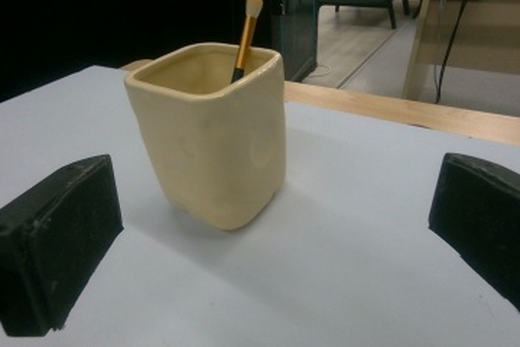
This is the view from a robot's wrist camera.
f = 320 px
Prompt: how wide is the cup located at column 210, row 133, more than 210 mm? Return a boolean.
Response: False

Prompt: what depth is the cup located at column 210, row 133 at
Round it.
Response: Approximately 0.18 m

